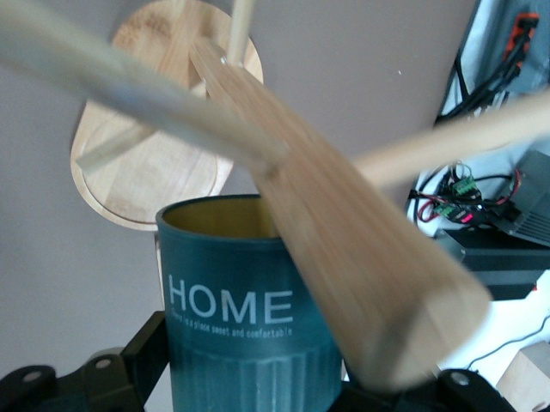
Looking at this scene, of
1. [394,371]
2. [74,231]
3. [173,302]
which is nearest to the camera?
[394,371]

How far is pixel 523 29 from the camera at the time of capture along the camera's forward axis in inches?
12.92

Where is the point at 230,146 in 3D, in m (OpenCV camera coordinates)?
(-0.011, -0.014, 0.075)

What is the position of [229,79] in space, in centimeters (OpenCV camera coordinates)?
(-2.1, -5.9, 14.9)

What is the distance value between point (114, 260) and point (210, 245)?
31.5 centimetres

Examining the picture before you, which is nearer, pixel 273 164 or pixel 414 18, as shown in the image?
pixel 273 164

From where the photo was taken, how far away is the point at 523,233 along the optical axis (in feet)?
1.599

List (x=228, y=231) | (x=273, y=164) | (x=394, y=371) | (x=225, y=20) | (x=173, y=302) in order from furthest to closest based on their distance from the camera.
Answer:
1. (x=225, y=20)
2. (x=228, y=231)
3. (x=173, y=302)
4. (x=273, y=164)
5. (x=394, y=371)

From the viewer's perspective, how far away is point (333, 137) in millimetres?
363

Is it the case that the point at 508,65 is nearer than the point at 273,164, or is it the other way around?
the point at 273,164

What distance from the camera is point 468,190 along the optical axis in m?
0.466

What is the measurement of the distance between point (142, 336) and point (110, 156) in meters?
0.216

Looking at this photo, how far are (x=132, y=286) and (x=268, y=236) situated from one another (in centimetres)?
28.8

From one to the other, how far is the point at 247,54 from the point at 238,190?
14.0 cm

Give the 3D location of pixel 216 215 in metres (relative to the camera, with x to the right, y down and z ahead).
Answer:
(-0.029, 0.002, 0.159)

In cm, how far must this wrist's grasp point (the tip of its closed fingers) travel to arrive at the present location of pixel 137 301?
29.5

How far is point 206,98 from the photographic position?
0.182m

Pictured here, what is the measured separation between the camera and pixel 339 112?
349 millimetres

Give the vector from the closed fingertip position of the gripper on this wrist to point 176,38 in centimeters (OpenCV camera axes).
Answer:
(-6.9, -19.7, 9.5)

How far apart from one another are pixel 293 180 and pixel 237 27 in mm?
113

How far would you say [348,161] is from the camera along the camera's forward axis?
8.1 centimetres

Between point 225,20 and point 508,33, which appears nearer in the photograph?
point 225,20

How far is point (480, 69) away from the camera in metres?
0.374

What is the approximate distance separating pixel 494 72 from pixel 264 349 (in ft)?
1.238

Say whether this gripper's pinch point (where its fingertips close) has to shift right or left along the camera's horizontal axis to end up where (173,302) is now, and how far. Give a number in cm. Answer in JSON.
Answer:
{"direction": "left", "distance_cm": 2.6}

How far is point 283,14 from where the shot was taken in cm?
28.2

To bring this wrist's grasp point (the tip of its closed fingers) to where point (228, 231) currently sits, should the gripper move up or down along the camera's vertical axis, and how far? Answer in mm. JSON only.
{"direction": "up", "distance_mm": 52}
